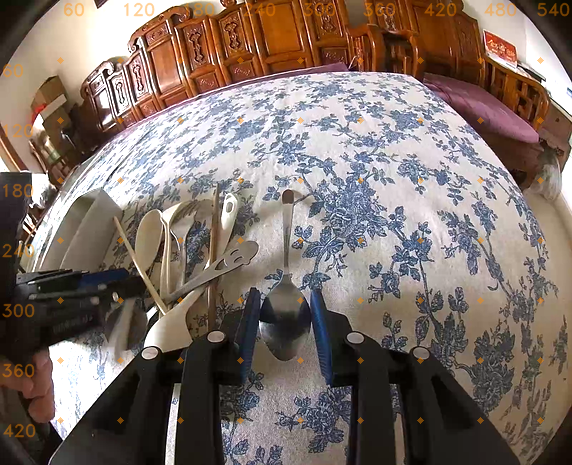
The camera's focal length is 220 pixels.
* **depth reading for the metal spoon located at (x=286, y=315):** 11.1 centimetres.
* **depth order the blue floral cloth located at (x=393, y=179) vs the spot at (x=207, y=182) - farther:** The spot at (x=207, y=182).
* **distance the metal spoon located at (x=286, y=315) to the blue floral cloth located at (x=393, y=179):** 15.9 centimetres.
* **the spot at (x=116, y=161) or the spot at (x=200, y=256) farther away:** The spot at (x=116, y=161).
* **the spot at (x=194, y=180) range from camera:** 24.8 centimetres.
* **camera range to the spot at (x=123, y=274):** 16.2 centimetres.
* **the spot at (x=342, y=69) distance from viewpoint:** 73.2 centimetres.
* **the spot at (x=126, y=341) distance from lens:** 14.2 centimetres.
